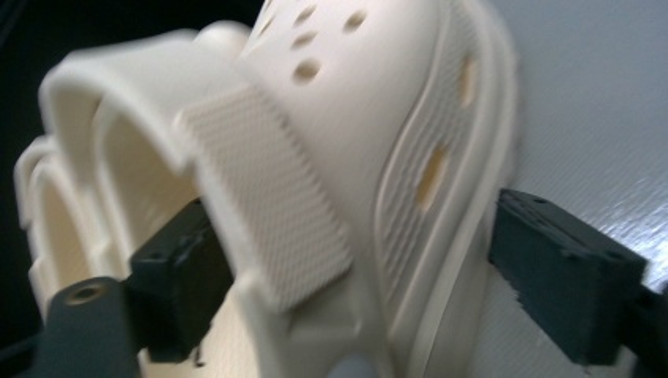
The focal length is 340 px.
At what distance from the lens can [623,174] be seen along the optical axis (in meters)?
0.22

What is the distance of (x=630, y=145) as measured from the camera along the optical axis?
8.78 inches

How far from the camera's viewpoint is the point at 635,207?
8.55 inches

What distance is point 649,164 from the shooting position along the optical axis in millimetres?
217

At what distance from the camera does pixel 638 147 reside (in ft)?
0.72
